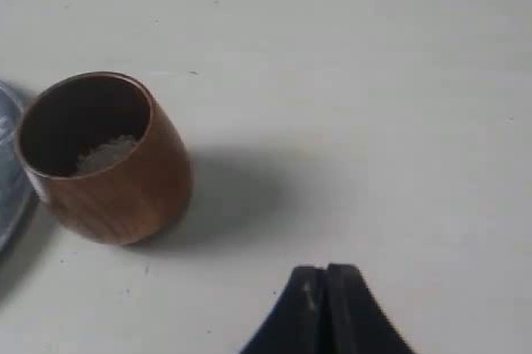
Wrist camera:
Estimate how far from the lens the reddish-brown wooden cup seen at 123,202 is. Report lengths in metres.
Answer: Approximately 0.273 metres.
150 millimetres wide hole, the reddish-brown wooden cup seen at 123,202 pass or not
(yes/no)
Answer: Yes
